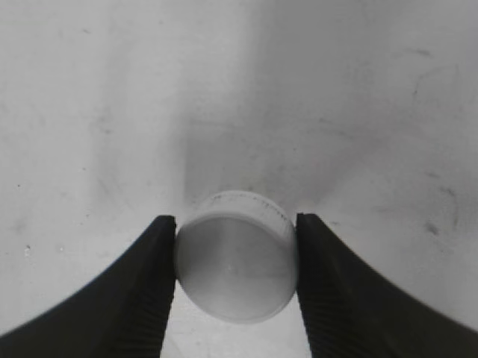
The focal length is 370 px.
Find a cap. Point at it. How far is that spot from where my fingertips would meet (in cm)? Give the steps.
Where the fingertips would meet: pixel (237, 242), depth ≈ 12.1 cm
Cap: pixel (236, 256), depth ≈ 11.2 cm
Forward = object depth - fingertip depth = 11.2 - 12.1 = -0.9 cm
Right of the fingertips ≈ 0.0 cm
Down from the fingertips ≈ 0.2 cm
Distance = √(forward² + right² + down²) = √((-0.9)² + 0.0² + 0.2²) = 0.9 cm
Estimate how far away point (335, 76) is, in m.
0.129
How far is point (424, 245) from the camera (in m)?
0.140
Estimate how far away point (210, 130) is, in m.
0.137
